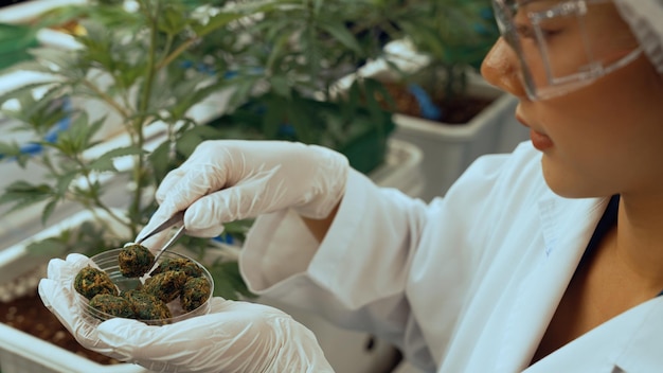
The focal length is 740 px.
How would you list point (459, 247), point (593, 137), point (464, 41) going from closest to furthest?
point (593, 137) < point (459, 247) < point (464, 41)

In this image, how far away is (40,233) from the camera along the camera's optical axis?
44.3 inches

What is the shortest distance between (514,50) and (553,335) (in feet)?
1.42

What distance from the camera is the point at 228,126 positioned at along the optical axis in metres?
1.30

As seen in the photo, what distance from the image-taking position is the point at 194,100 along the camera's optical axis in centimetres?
101

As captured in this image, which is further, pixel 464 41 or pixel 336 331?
pixel 464 41

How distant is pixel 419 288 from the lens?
43.1 inches

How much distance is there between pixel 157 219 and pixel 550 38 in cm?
46

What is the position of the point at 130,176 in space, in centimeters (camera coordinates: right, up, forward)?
(-31, 2, 114)

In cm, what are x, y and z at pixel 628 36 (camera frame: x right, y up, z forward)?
(23, 12, 58)

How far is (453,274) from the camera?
1087mm

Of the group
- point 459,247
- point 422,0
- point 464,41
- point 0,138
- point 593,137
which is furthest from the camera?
point 464,41

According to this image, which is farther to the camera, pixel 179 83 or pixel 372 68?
pixel 372 68

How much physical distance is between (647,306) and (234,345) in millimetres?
413

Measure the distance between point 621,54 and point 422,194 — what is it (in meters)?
1.22

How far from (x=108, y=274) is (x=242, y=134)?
54 centimetres

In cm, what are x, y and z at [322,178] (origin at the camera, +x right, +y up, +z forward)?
(-1, 1, 102)

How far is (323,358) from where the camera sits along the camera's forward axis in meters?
0.79

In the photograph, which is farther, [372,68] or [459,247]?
[372,68]

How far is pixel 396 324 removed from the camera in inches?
45.9

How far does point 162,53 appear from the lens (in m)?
1.16

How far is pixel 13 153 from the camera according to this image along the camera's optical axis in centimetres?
101

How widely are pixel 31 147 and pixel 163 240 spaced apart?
0.60 m
